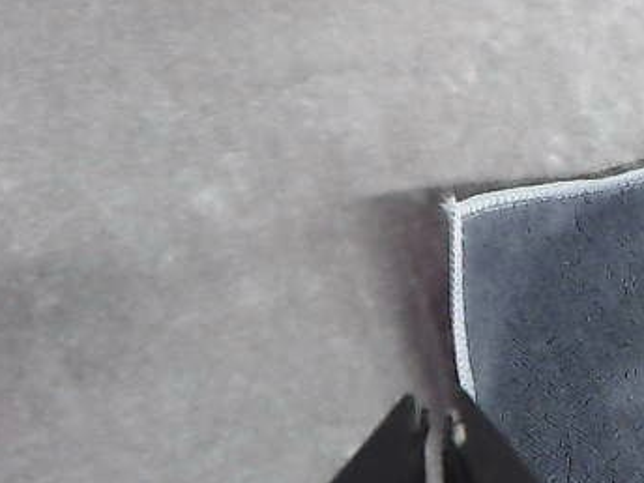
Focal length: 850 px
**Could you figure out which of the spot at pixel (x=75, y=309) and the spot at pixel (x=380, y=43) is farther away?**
the spot at pixel (x=380, y=43)

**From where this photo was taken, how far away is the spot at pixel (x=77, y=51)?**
around 0.264 m

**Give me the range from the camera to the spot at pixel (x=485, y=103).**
around 0.330 m

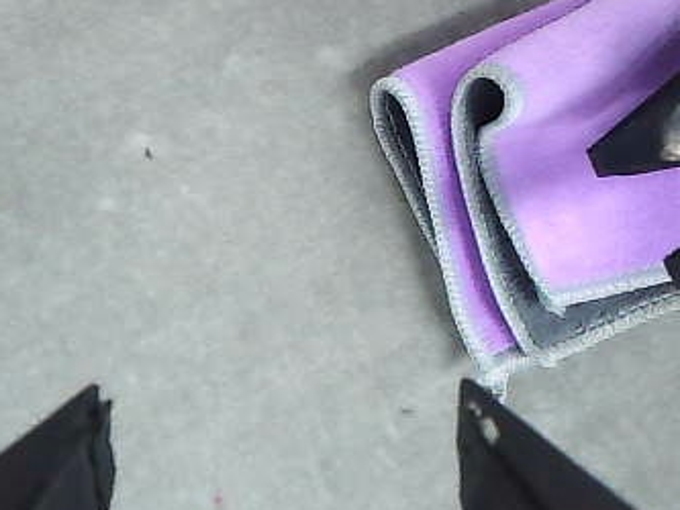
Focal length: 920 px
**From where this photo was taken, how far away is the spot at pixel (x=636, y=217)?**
around 0.341 m

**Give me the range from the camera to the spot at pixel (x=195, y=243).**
around 0.305 m

